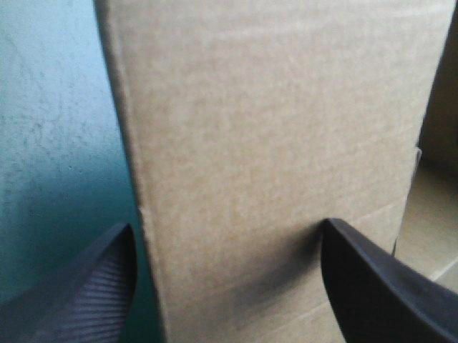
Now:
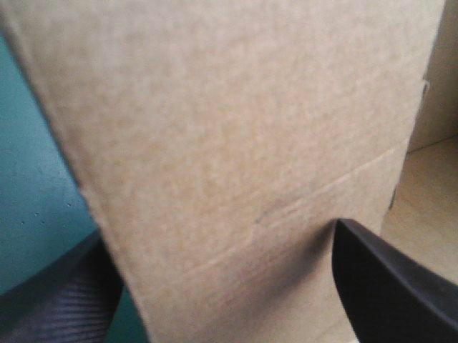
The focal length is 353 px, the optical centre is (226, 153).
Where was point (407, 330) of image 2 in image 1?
on the gripper
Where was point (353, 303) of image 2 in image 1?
on the gripper
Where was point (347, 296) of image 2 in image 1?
on the gripper
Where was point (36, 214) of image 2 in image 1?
out of view
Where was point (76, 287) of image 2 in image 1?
on the gripper
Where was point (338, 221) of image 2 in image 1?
on the gripper
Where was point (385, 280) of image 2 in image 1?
on the gripper
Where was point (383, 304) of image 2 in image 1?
on the gripper
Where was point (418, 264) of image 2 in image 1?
on the gripper
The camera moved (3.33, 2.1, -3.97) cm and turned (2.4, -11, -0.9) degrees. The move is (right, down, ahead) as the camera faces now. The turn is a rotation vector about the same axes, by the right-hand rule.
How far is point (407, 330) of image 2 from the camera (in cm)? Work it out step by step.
Match in image 1: it moves with the camera, so can't triangulate
Depth by eye ≈ 7.5 cm
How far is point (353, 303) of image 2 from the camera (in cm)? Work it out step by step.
Match in image 1: it moves with the camera, so can't triangulate
Depth by eye ≈ 10.4 cm
